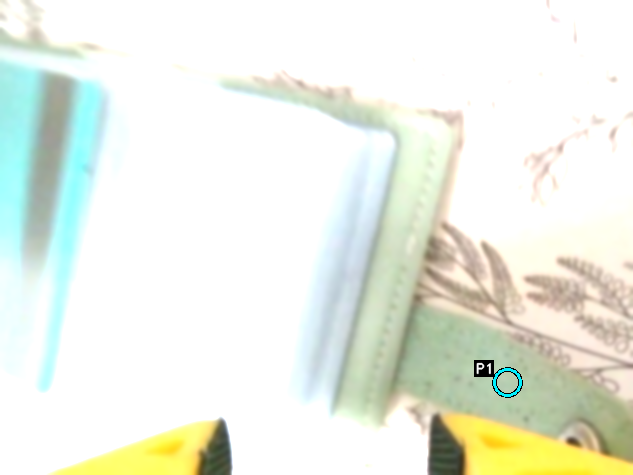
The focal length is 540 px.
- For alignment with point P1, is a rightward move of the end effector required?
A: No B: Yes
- B
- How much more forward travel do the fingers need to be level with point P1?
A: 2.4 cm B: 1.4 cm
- A
